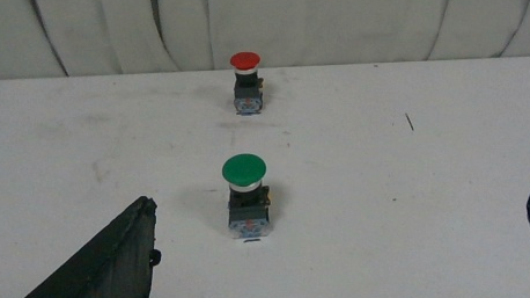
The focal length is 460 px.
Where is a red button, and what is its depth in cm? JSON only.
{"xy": [244, 60], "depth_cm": 57.8}
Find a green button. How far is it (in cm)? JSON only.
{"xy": [244, 169], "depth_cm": 39.2}
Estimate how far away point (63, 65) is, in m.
0.703
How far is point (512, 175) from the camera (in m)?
0.495
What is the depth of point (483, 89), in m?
0.646
